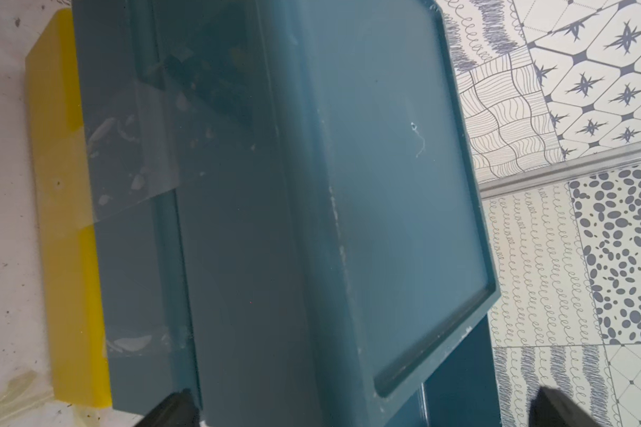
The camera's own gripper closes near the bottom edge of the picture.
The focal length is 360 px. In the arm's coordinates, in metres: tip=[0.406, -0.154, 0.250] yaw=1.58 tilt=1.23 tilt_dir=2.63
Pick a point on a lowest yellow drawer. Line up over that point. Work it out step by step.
Lowest yellow drawer: pixel (66, 231)
Where the gripper would land: (325, 412)
Gap right in the image ≈ -0.039 m
Gap up in the image ≈ 0.081 m
Image right, in the arm's axes = (cos(yaw), sin(yaw)) = (cos(1.58), sin(1.58)) = (-0.009, 1.000)
Image up, in the arm's axes = (-sin(yaw), cos(yaw)) = (-1.000, -0.009)
Move = gap right × image right + gap up × image up = -0.039 × (-0.009, 1.000) + 0.081 × (-1.000, -0.009) = (-0.081, -0.040) m
New position = tip + move = (0.406, -0.154) + (-0.081, -0.040) = (0.325, -0.194) m
Distance to move = √((-0.081)² + (-0.040)²) = 0.090 m
Lined up before the move (within 0.02 m)? 0.090 ≥ 0.02, so no
